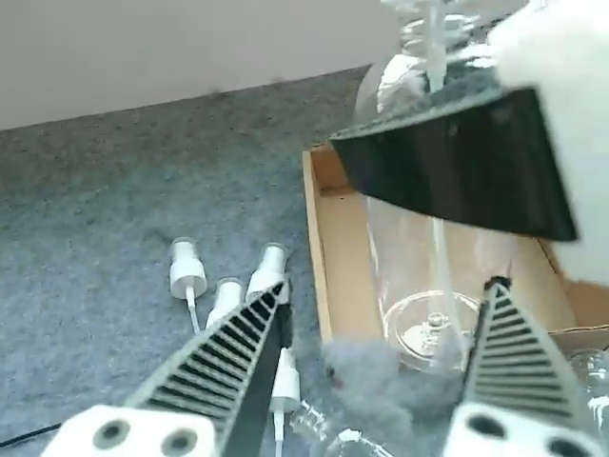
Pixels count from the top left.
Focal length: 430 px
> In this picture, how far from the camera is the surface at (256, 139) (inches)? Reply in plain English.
Measured from the camera, the surface at (256, 139) is 15.1 inches away.
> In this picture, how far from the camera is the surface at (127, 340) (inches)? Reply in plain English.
Measured from the camera, the surface at (127, 340) is 10.6 inches away.
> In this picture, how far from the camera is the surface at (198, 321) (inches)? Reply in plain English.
Measured from the camera, the surface at (198, 321) is 10.7 inches away.
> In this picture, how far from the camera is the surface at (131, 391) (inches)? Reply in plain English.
Measured from the camera, the surface at (131, 391) is 9.7 inches away.
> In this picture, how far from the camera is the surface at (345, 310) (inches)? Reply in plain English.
Measured from the camera, the surface at (345, 310) is 10.4 inches away.
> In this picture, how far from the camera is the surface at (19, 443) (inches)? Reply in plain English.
Measured from the camera, the surface at (19, 443) is 9.2 inches away.
